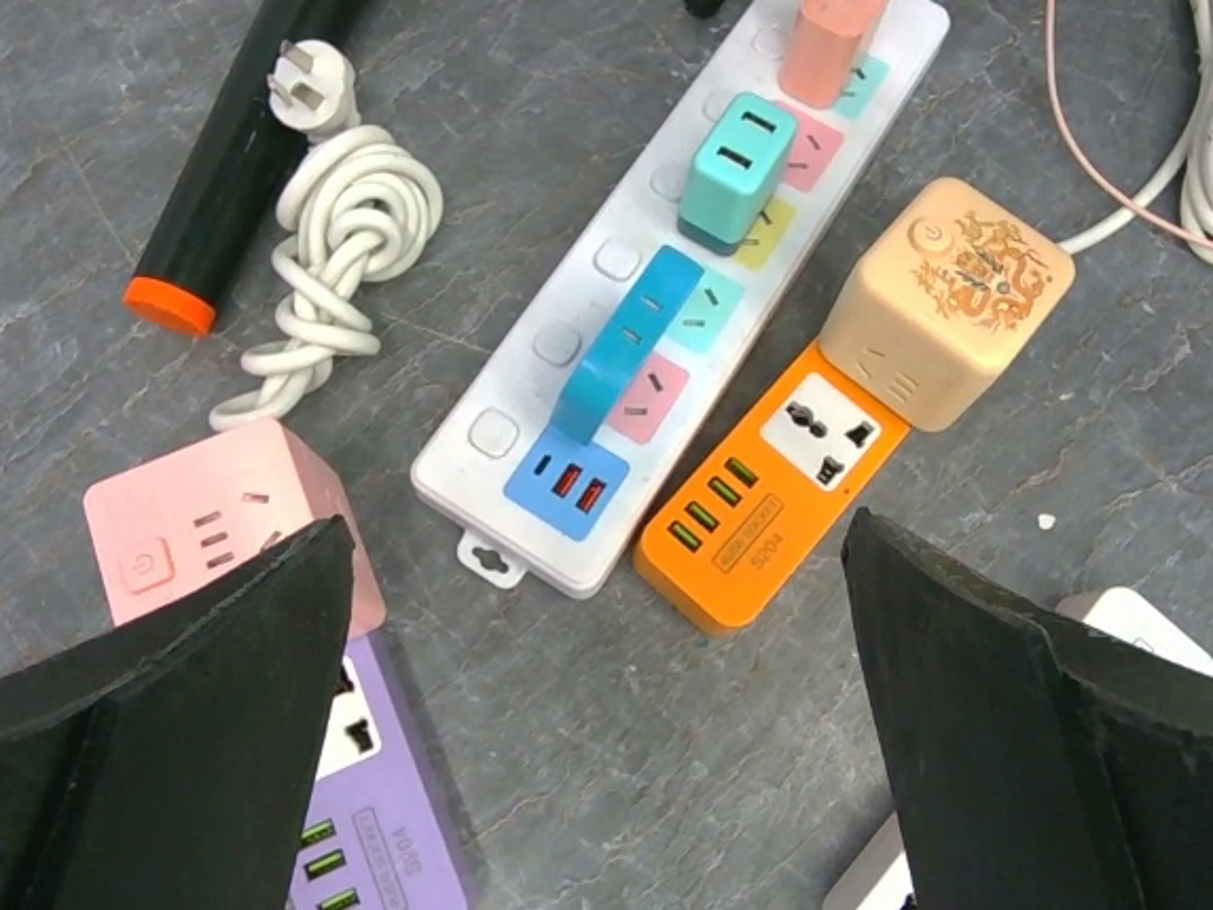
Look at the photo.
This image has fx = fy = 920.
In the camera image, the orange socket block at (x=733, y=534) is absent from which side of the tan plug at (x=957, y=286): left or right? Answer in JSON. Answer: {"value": "right"}
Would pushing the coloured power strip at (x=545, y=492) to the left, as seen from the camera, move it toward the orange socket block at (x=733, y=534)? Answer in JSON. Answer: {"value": "no"}
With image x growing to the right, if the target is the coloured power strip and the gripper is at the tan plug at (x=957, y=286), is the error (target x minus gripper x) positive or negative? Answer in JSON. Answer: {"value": "negative"}
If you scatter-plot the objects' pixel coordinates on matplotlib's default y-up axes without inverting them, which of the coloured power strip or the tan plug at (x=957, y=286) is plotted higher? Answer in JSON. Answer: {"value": "the coloured power strip"}
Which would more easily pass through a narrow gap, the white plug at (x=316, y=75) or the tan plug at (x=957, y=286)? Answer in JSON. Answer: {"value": "the white plug"}
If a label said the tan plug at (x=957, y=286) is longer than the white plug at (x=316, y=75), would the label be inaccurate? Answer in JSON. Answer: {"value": "no"}
